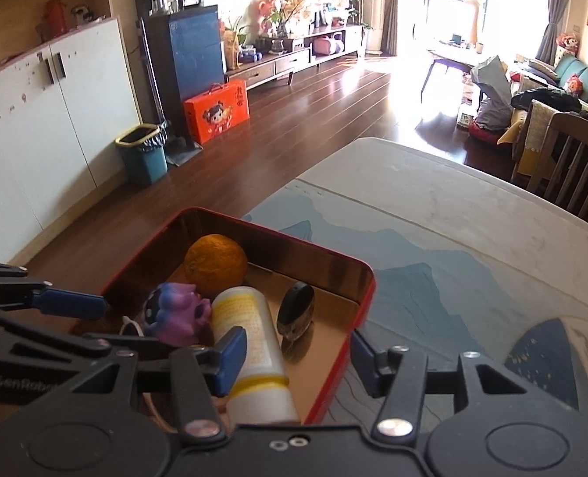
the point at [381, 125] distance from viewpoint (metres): 2.26
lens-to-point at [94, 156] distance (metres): 1.52
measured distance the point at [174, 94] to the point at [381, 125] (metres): 1.45
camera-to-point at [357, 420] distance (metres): 0.21
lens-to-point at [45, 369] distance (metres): 0.08
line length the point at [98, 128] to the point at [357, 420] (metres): 1.83
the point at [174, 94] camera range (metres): 1.82
